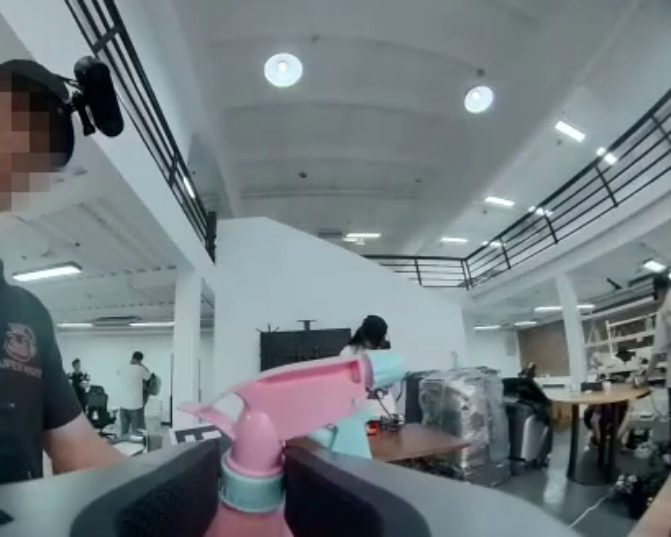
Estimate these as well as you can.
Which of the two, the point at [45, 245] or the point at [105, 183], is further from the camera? The point at [45, 245].
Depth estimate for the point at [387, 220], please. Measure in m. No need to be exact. 6.4 m.
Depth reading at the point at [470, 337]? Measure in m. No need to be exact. 5.2 m.
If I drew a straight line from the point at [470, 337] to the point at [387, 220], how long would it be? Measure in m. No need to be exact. 3.2 m.
